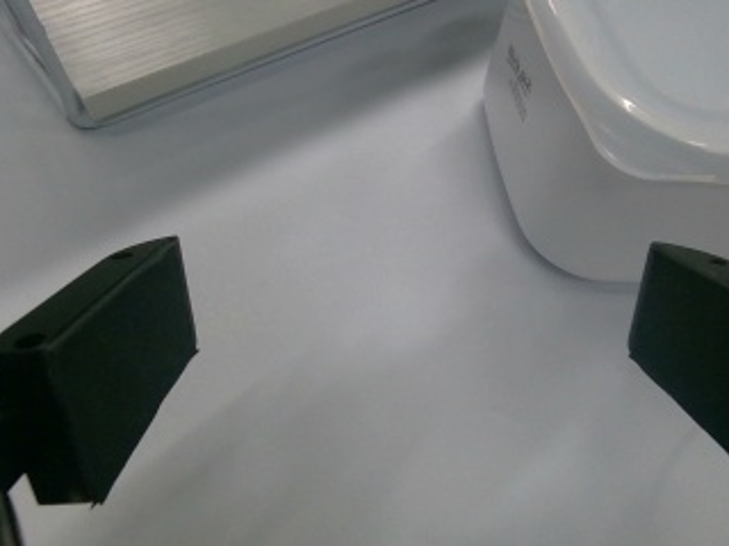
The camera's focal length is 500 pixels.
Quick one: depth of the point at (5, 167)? 0.162 meters
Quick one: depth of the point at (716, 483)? 0.126 meters
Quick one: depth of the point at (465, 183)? 0.176 meters
